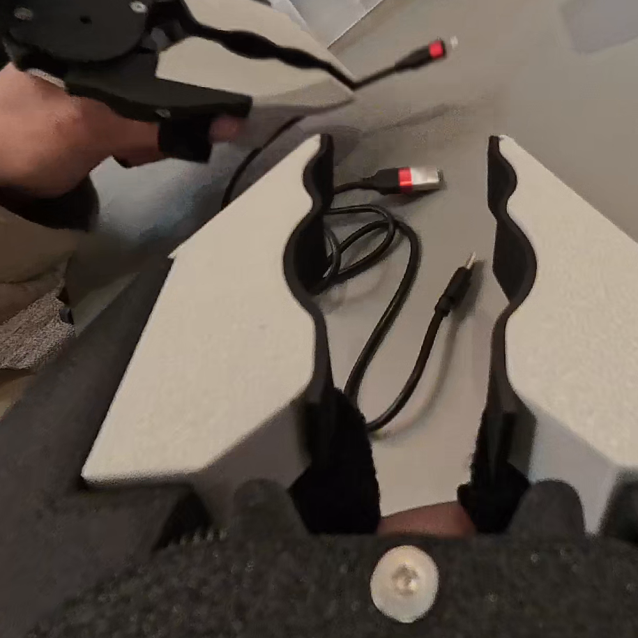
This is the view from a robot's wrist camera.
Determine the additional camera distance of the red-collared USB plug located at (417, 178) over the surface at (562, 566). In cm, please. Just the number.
19.3

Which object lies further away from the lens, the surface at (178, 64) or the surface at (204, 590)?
surface at (178, 64)

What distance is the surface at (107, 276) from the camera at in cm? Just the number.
36.0

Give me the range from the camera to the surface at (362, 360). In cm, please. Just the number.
22.3

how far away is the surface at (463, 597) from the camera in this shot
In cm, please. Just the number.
5.4

